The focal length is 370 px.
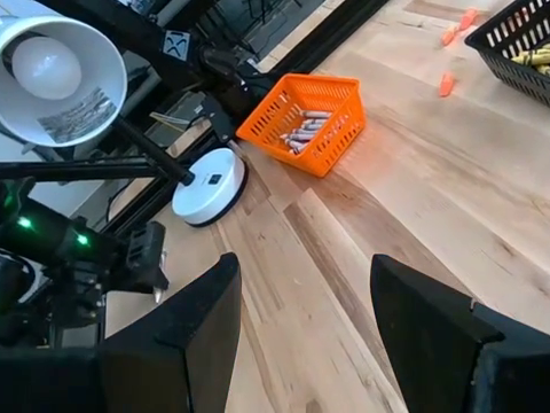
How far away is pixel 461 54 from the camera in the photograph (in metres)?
0.41

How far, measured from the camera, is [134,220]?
64.9 centimetres

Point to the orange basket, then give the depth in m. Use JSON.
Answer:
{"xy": [306, 122], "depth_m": 0.510}

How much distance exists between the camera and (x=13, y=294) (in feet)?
1.18

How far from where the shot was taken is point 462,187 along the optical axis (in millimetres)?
321

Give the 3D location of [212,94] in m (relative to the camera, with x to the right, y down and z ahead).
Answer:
(-0.098, -0.175, 0.582)

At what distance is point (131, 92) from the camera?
952 mm

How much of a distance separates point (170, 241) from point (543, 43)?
1.684 feet

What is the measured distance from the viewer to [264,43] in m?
3.09

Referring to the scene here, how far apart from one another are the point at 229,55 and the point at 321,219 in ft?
1.03

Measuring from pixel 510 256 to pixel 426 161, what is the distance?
0.12 m

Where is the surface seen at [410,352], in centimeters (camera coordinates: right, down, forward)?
(2.9, 3.2, 8.0)

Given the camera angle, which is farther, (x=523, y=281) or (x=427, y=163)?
(x=427, y=163)

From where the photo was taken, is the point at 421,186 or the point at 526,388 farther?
the point at 421,186

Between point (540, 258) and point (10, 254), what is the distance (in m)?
0.47

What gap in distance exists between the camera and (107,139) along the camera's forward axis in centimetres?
97.4

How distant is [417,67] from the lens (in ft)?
1.47

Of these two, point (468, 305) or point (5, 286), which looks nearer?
point (468, 305)
